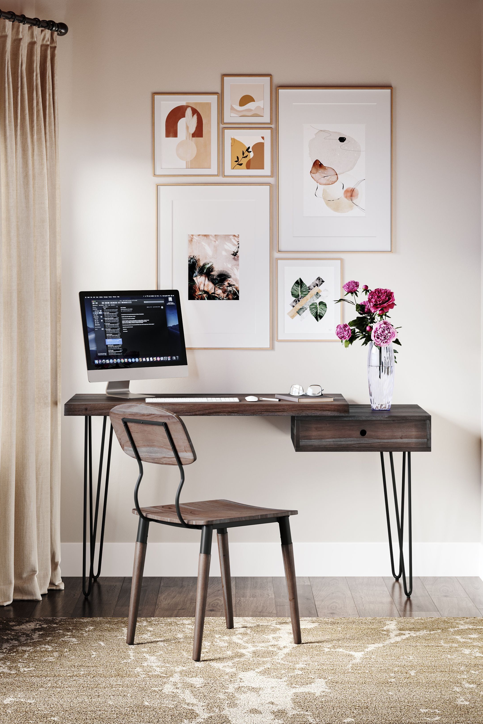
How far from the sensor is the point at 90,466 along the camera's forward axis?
3.68 m

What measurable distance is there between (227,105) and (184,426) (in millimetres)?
1775

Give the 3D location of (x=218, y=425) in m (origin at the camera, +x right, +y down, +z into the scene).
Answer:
(-0.11, 0.31, 3.89)

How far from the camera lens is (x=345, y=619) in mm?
3234

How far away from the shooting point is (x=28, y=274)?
351 centimetres

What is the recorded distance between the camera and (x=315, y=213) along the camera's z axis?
3.85 m

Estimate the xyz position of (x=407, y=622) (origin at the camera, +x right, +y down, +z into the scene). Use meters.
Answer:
(0.66, 1.04, 3.22)

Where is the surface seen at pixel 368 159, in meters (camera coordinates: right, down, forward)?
(0.60, -0.95, 3.84)

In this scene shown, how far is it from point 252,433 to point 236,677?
1.42 metres

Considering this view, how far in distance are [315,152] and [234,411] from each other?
1332 mm

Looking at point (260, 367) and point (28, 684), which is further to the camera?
point (260, 367)

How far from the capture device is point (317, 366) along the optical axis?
388 cm

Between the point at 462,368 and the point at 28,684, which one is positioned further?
the point at 462,368

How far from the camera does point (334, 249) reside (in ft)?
12.7

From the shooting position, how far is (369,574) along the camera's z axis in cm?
386

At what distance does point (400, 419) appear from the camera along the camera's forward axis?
135 inches

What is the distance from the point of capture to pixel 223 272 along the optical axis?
386 centimetres

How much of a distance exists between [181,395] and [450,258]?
56.1 inches

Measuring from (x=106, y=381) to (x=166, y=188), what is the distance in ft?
3.15

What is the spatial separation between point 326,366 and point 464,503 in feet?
3.07
